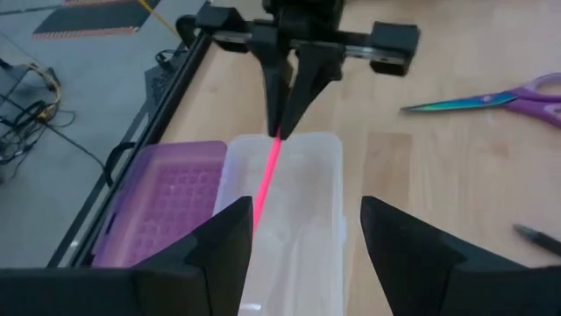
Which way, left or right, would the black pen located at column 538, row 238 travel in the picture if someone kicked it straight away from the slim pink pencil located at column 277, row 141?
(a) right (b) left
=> a
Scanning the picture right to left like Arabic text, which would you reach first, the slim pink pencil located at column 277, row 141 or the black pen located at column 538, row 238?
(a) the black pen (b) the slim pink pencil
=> a
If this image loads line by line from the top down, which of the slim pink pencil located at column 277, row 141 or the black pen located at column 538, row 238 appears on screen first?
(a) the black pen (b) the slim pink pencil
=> b
